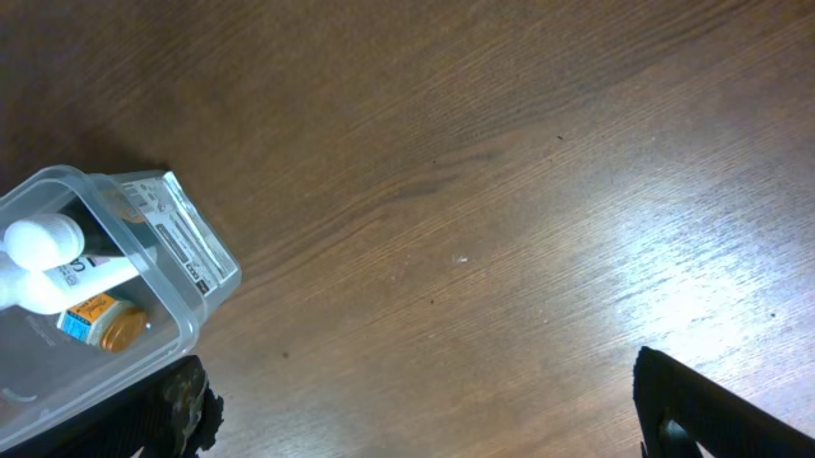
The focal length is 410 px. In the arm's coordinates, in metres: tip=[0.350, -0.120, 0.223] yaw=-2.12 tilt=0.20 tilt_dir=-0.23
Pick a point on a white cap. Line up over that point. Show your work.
White cap: at (43, 239)
Going straight down, the gripper lands at: (424, 200)
Error right in the picture ≈ -0.205 m
Error up in the picture ≈ -0.004 m
Picture right, in the arm's axes = (cos(yaw), sin(yaw)) = (cos(-2.12), sin(-2.12)) = (-0.522, -0.853)
Picture up, in the arm's axes = (-sin(yaw), cos(yaw)) = (0.853, -0.522)
Move = error right × picture right + error up × picture up = -0.205 × (-0.522, -0.853) + (-0.004) × (0.853, -0.522) = (0.104, 0.177) m
Goal = tip + move = (0.350, -0.120) + (0.104, 0.177) = (0.454, 0.057) m
Length of the move = √(0.104² + 0.177²) = 0.205 m
Lined up already (within 0.02 m)? 0.205 ≥ 0.02, so no
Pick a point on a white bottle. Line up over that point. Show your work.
White bottle: at (46, 291)
Going straight down, the gripper lands at: (424, 200)
Error right in the picture ≈ -0.228 m
Error up in the picture ≈ -0.042 m
Picture right, in the arm's axes = (cos(yaw), sin(yaw)) = (cos(-2.12), sin(-2.12)) = (-0.522, -0.853)
Picture up, in the arm's axes = (-sin(yaw), cos(yaw)) = (0.853, -0.522)
Move = error right × picture right + error up × picture up = -0.228 × (-0.522, -0.853) + (-0.042) × (0.853, -0.522) = (0.083, 0.216) m
Goal = tip + move = (0.350, -0.120) + (0.083, 0.216) = (0.433, 0.096) m
Length of the move = √(0.083² + 0.216²) = 0.231 m
Lined up already (within 0.02 m)? 0.231 ≥ 0.02, so no
